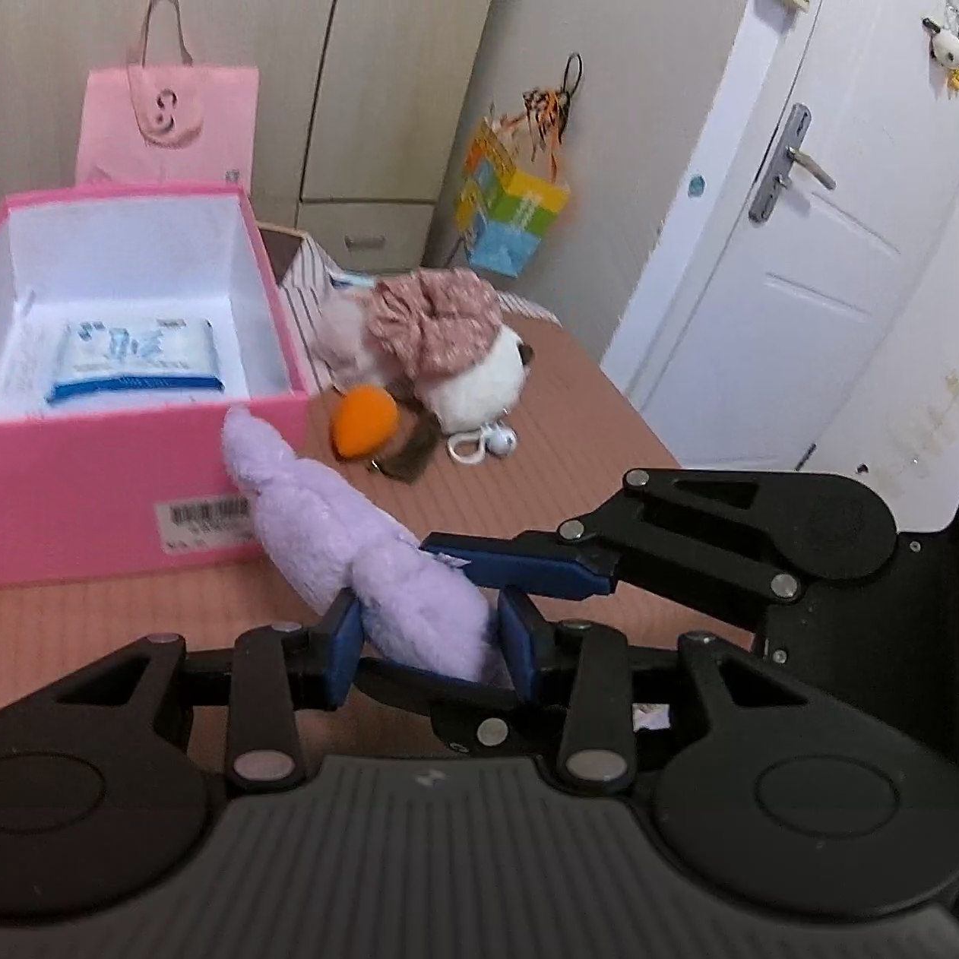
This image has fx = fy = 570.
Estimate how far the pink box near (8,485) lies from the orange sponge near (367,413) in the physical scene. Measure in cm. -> 21.9cm.
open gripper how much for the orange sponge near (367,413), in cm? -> 4.9cm.
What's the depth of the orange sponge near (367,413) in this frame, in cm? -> 35.6cm.
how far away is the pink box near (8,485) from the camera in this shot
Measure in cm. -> 19.2cm.
